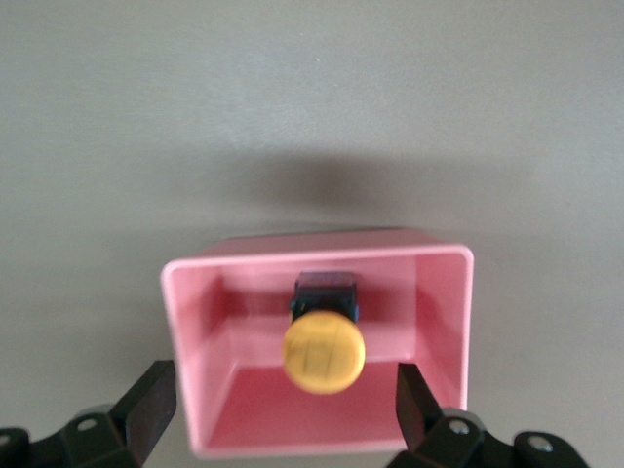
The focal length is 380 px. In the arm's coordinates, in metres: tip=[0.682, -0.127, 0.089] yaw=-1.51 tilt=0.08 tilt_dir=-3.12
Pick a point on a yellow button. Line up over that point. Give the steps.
Yellow button: at (324, 353)
Going straight down, the gripper lands at: (290, 359)
Error right in the image ≈ 0.015 m
Error up in the image ≈ 0.004 m
Image right, in the arm's axes = (cos(yaw), sin(yaw)) = (cos(-1.51), sin(-1.51)) = (0.061, -0.998)
Image up, in the arm's axes = (-sin(yaw), cos(yaw)) = (0.998, 0.061)
Move = error right × image right + error up × image up = 0.015 × (0.061, -0.998) + 0.004 × (0.998, 0.061) = (0.005, -0.015) m
New position = tip + move = (0.682, -0.127) + (0.005, -0.015) = (0.687, -0.142) m
Length of the move = √(0.005² + (-0.015)²) = 0.016 m
Lined up before the move (within 0.02 m)? 0.016 < 0.02, so yes
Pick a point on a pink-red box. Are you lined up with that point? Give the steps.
Pink-red box: at (228, 294)
Going straight down, the gripper lands at: (290, 359)
Error right in the image ≈ -0.046 m
Error up in the image ≈ 0.003 m
Image right, in the arm's axes = (cos(yaw), sin(yaw)) = (cos(-1.51), sin(-1.51)) = (0.061, -0.998)
Image up, in the arm's axes = (-sin(yaw), cos(yaw)) = (0.998, 0.061)
Move = error right × image right + error up × image up = -0.046 × (0.061, -0.998) + 0.003 × (0.998, 0.061) = (0.000, 0.046) m
New position = tip + move = (0.682, -0.127) + (0.000, 0.046) = (0.682, -0.081) m
Length of the move = √(0.000² + 0.046²) = 0.046 m
Lined up (within 0.02 m)? 0.046 ≥ 0.02, so no
